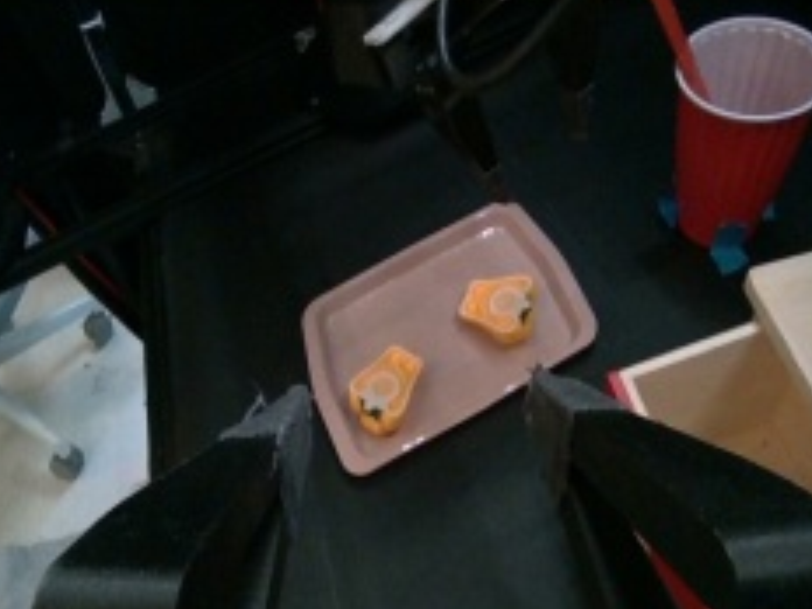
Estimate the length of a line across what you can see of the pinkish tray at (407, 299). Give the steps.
True span: about 14.0 cm
Edge pixels: (394, 255), (479, 408)
Span in pixels = sqrt((479 - 394)^2 + (408 - 255)^2) = 175 px
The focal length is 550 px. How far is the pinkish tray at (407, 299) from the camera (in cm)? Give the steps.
Depth = focal length * true span / span in pixels = 550 * 14.0 / 175 = 44.0 cm
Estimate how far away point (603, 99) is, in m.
0.575
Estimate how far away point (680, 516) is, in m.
0.081
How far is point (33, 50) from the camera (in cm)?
61.8
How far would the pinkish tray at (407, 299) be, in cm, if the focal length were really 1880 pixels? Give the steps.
Depth = focal length * true span / span in pixels = 1880 * 14.0 / 175 = 150.4 cm
